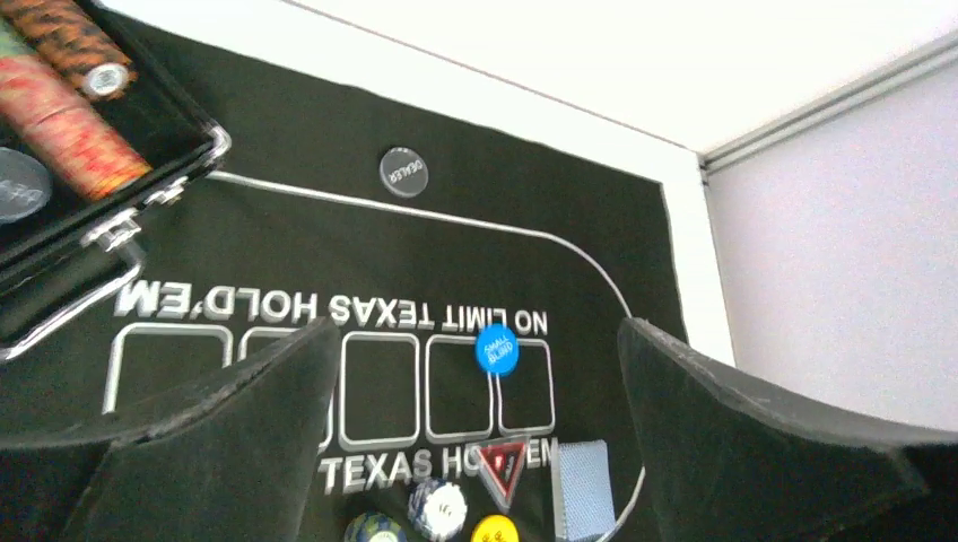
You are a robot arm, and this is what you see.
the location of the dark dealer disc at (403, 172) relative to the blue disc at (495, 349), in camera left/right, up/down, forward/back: 93mm left, 180mm up and 1mm back
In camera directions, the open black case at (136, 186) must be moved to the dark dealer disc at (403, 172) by 156mm right, 43mm up and 165mm forward.
